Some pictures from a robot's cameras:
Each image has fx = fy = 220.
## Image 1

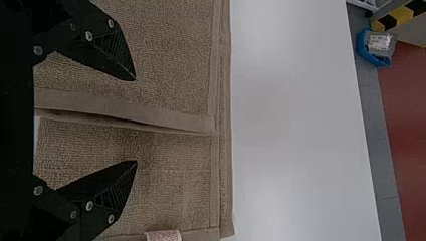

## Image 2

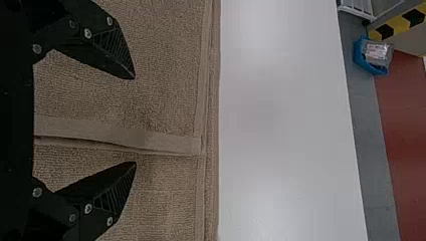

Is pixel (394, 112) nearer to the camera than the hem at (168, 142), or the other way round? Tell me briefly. The hem at (168, 142), it seems.
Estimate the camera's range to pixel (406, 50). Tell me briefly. Around 1.99 m.
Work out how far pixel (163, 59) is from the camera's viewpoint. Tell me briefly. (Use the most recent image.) Estimated at 0.23 m.
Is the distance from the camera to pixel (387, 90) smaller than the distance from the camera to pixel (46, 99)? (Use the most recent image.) no
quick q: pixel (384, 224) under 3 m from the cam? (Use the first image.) yes
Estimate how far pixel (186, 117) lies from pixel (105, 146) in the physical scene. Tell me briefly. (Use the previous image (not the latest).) Estimated: 0.08 m.
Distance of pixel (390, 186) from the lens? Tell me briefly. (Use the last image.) Estimated at 1.64 m.
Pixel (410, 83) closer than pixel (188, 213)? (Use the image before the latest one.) no
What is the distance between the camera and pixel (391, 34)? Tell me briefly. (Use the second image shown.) Maybe 1.73 m.
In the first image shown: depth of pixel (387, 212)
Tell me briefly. Roughly 1.55 m.
